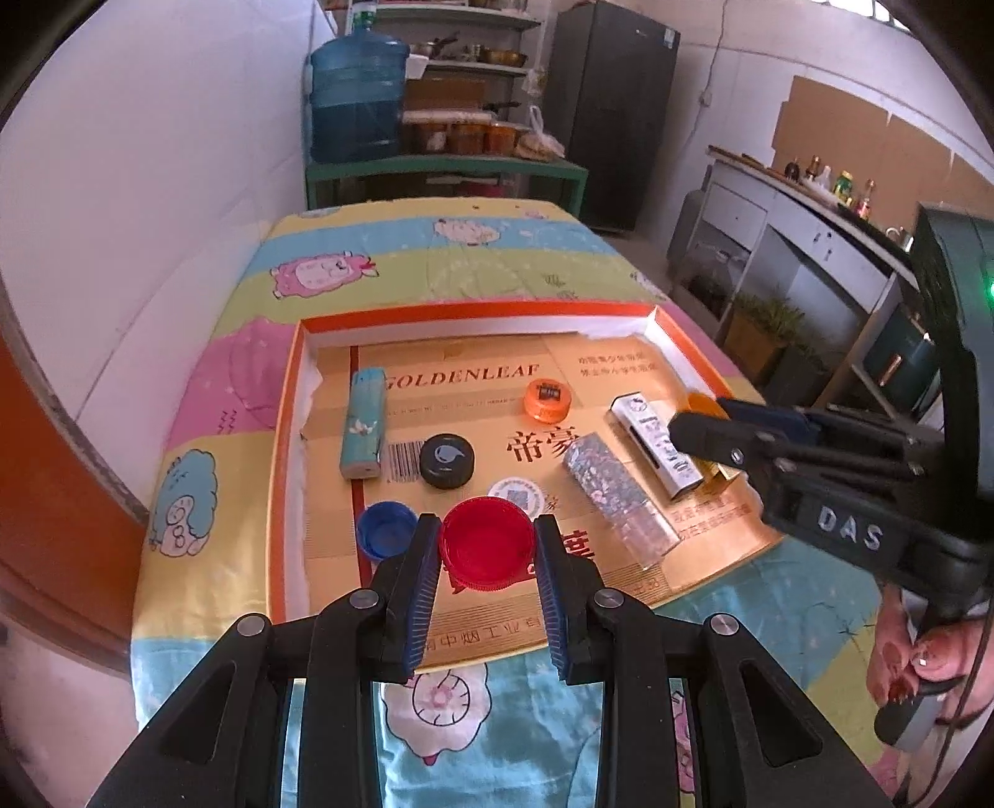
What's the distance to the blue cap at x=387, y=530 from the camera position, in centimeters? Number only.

17.2

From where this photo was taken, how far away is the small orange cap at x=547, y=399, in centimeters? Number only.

23.7

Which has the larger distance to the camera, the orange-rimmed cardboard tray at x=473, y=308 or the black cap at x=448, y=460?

orange-rimmed cardboard tray

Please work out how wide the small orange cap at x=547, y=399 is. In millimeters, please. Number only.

29

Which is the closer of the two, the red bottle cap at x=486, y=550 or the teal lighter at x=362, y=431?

red bottle cap

